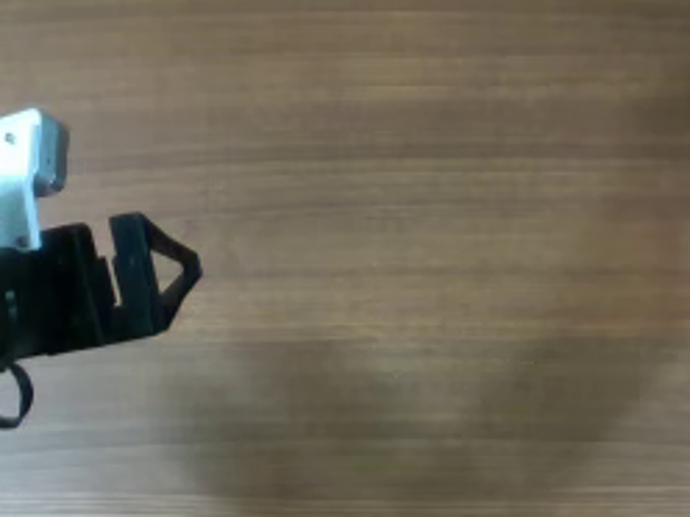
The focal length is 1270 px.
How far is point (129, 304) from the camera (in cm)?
68.2
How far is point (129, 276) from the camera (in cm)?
67.8
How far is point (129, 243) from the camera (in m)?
0.68
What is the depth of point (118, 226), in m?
0.68
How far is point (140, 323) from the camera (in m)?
0.68
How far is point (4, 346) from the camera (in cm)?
65.5
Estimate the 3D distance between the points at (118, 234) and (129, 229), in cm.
0.8
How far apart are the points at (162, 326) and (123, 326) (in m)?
0.02
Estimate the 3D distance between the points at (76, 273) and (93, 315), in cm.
2.4
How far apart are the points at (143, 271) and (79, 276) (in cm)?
3.3
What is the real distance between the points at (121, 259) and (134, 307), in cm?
2.6
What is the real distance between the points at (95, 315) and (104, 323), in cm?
0.7
